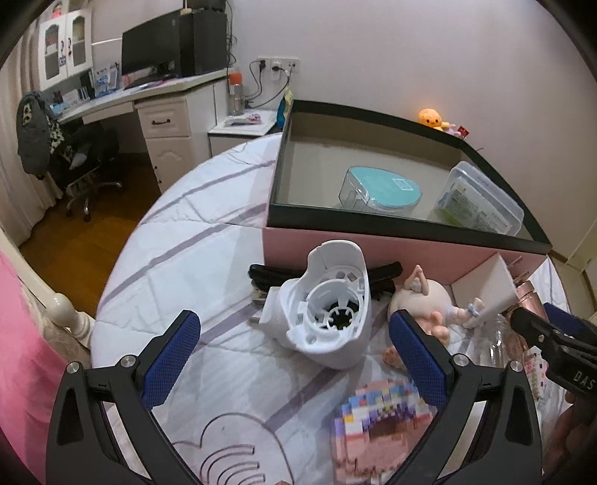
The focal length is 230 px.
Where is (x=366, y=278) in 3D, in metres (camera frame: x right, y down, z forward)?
(0.033, 0.015, 0.099)

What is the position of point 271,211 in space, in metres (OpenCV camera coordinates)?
(-0.010, -0.017, 0.113)

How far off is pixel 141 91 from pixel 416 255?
1.18m

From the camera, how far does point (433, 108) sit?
3.163 feet

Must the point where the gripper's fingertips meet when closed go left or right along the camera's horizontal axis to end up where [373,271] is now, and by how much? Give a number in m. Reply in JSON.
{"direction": "right", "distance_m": 0.049}

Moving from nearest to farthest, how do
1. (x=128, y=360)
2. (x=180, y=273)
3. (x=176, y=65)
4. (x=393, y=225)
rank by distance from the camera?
(x=128, y=360)
(x=393, y=225)
(x=180, y=273)
(x=176, y=65)

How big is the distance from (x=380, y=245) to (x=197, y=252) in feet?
0.40

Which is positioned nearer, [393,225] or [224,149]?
[393,225]

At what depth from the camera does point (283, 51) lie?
92.6 centimetres

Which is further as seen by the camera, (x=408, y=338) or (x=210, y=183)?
(x=210, y=183)

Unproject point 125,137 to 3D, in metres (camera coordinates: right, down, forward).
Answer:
(-1.483, -0.963, 1.473)

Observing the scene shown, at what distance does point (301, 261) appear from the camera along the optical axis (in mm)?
135

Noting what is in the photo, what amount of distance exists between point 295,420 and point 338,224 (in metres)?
0.10

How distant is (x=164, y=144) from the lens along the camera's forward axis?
89.8 cm

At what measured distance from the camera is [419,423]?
0.07 m

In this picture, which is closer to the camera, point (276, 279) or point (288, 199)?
point (276, 279)

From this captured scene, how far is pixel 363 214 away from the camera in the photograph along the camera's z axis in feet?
0.36

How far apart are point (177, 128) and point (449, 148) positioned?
100.8 cm

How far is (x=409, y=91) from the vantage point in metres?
0.94

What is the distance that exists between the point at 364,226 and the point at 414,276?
3.9 centimetres

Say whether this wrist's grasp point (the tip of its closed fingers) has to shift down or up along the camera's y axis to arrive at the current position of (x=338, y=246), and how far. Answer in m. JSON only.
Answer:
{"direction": "up", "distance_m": 0.034}

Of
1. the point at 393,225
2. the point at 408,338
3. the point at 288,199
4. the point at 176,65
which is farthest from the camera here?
the point at 176,65

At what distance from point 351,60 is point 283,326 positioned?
1.34 meters

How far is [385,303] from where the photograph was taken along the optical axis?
0.14 m

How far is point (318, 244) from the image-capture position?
124 mm

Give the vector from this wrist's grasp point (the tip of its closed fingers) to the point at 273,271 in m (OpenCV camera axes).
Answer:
(-0.011, -0.020, 0.001)

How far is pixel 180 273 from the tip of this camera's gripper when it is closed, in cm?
7.8
